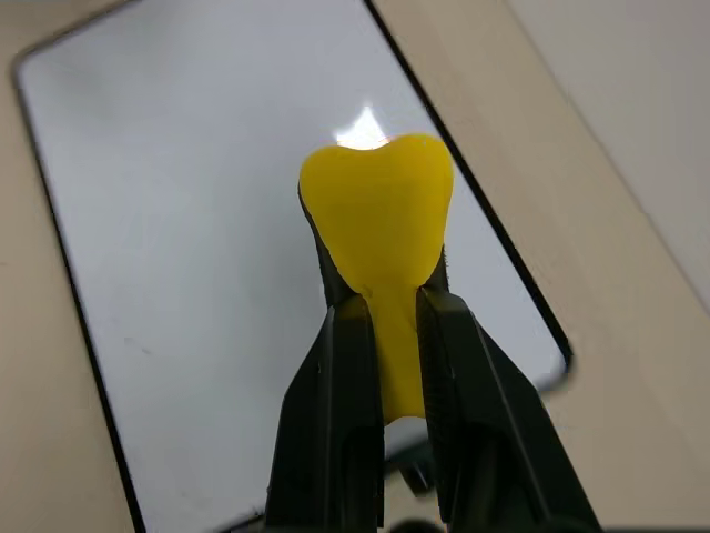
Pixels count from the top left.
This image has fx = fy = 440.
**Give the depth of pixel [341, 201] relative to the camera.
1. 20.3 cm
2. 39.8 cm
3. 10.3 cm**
3.

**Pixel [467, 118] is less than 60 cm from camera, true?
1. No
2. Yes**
2.

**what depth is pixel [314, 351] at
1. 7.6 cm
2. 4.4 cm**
1.

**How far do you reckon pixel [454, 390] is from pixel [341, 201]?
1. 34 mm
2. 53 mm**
2.

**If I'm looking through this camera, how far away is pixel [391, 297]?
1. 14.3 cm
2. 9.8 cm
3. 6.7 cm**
2.

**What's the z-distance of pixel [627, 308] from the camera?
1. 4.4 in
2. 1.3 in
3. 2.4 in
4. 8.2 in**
4.

